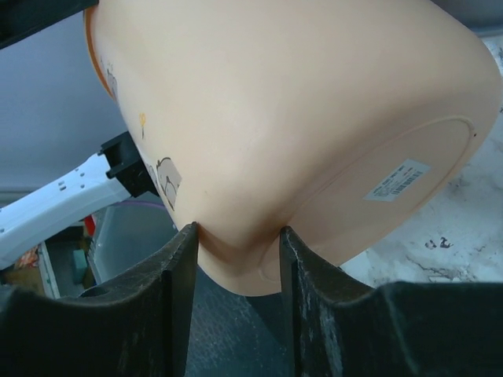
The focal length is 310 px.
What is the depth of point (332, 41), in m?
0.115
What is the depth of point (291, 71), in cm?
11.7
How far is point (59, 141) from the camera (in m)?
0.654
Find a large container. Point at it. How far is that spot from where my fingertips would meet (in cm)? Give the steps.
Where the fingertips would meet: at (241, 231), depth ≈ 14.9 cm
Large container: at (320, 117), depth ≈ 11.1 cm
Forward = object depth − fingertip depth = 11.1 − 14.9 = -3.8 cm
Right of the fingertips ≈ 3.0 cm
Down from the fingertips ≈ -4.6 cm
Distance = √(forward² + right² + down²) = √((-3.8)² + 3.0² + (-4.6)²) = 6.7 cm
